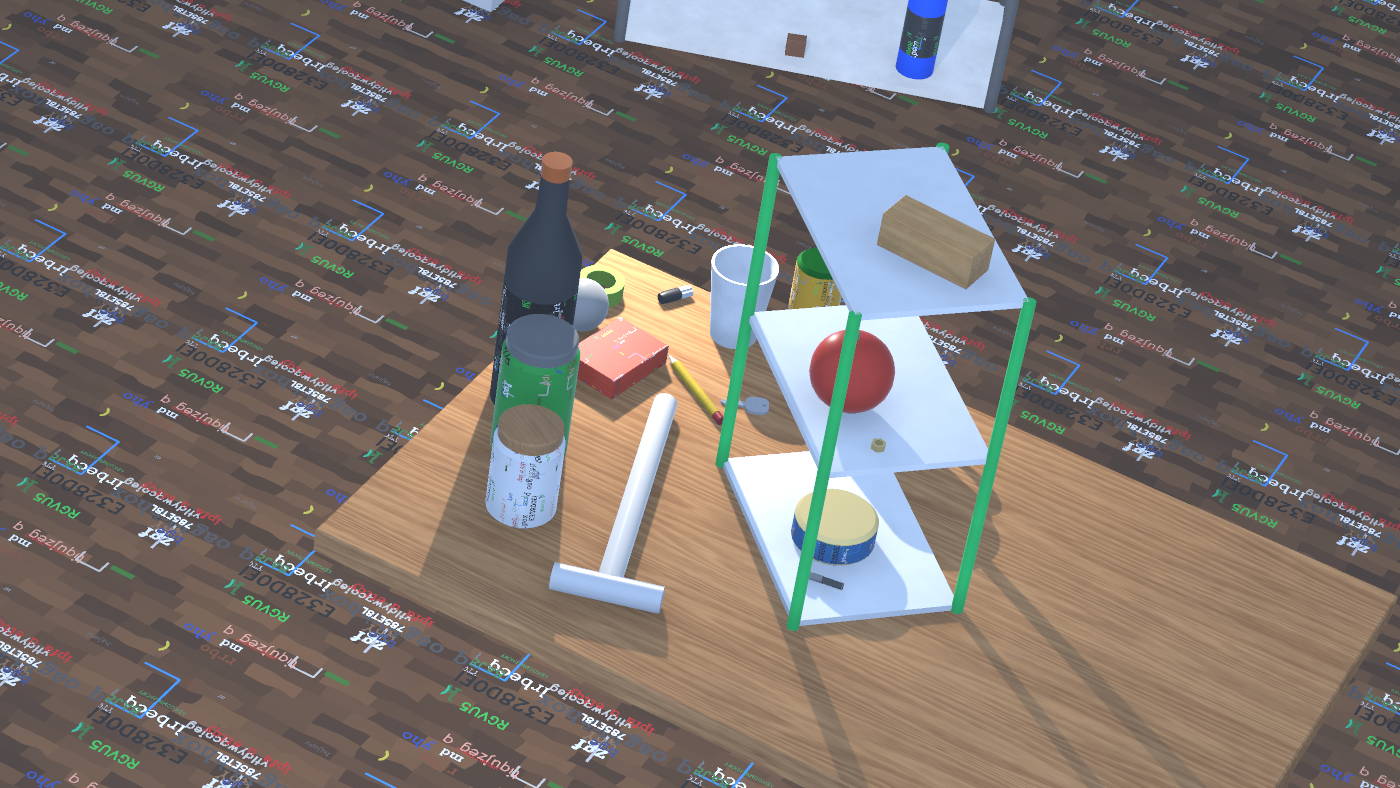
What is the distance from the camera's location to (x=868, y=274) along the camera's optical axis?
11.438 ft

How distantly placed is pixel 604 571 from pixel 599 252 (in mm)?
1814

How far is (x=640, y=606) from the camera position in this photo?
3654 millimetres

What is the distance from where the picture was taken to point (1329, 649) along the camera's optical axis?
375.6 cm

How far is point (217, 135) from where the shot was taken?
554.0cm

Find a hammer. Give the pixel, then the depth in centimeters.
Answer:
(625,527), 372.0 centimeters

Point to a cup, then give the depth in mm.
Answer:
(733,291), 3950 mm

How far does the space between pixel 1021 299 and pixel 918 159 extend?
0.226 meters

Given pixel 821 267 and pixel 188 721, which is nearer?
pixel 821 267

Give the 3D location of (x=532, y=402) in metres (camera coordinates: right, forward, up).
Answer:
(-0.167, 3.742, -0.008)

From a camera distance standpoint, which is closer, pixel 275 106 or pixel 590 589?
pixel 590 589

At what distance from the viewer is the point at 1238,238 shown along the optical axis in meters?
5.682

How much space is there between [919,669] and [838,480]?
275mm

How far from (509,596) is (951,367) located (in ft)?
5.853

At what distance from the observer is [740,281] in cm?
401.7

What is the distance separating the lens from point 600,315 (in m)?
3.970

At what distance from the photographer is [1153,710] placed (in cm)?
365.2

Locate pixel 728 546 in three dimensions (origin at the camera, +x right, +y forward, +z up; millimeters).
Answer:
(28, 3757, -152)
